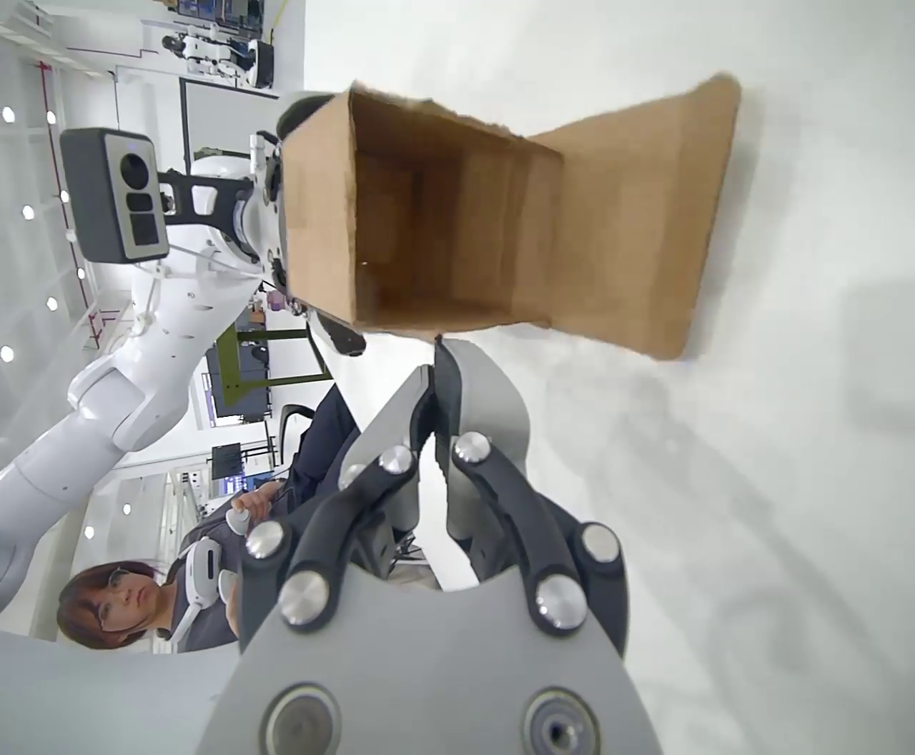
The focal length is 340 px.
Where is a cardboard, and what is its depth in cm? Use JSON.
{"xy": [535, 227], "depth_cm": 13.7}
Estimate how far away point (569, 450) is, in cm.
14.9
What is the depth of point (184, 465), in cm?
502.6
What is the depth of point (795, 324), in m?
0.08
